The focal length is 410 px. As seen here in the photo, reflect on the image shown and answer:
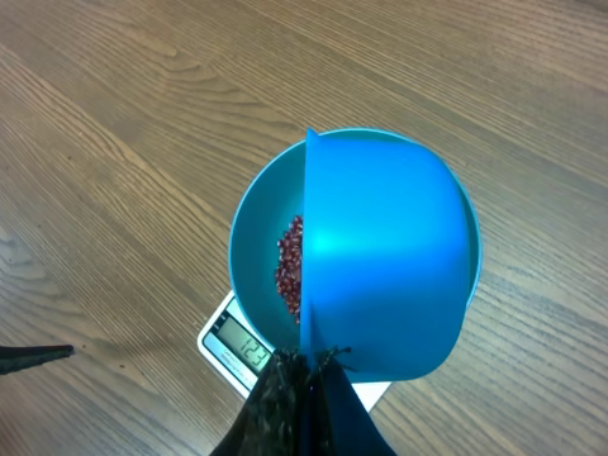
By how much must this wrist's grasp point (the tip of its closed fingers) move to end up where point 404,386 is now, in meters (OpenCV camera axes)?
(0.080, 0.096, 0.239)

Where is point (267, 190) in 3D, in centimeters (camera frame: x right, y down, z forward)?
(-2.7, -2.8, 31.0)

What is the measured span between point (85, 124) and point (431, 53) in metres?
0.40

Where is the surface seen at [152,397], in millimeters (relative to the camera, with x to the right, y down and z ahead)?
(-139, 156, 382)

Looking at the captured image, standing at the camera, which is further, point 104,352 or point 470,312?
point 104,352

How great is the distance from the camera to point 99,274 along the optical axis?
1.408 feet

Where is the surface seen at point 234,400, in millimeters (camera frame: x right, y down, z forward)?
(-61, 152, 363)

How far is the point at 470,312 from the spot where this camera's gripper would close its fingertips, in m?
0.28

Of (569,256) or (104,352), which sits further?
(104,352)

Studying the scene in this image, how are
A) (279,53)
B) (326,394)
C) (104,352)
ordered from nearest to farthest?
(326,394)
(104,352)
(279,53)

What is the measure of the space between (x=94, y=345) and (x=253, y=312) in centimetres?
22.1

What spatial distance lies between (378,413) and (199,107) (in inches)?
13.99

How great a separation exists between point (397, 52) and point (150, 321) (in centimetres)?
36.4

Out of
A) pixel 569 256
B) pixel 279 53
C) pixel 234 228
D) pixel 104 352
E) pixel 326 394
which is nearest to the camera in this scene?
pixel 326 394

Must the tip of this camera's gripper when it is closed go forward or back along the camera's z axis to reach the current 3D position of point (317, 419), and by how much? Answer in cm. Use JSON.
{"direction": "back", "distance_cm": 2.6}

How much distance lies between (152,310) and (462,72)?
380 mm

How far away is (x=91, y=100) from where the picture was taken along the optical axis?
0.49 m

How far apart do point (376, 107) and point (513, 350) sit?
9.86 inches

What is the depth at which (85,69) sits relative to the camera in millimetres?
510

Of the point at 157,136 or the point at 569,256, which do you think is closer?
the point at 569,256

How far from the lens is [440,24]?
41.1 cm

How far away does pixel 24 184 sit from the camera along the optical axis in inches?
19.12

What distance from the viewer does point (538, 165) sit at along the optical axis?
35.3cm

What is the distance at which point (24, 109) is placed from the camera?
0.52m

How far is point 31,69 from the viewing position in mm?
534

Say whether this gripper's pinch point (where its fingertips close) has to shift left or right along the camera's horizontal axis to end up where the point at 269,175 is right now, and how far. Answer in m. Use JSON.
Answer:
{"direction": "left", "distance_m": 0.027}

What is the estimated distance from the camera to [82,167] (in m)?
0.47
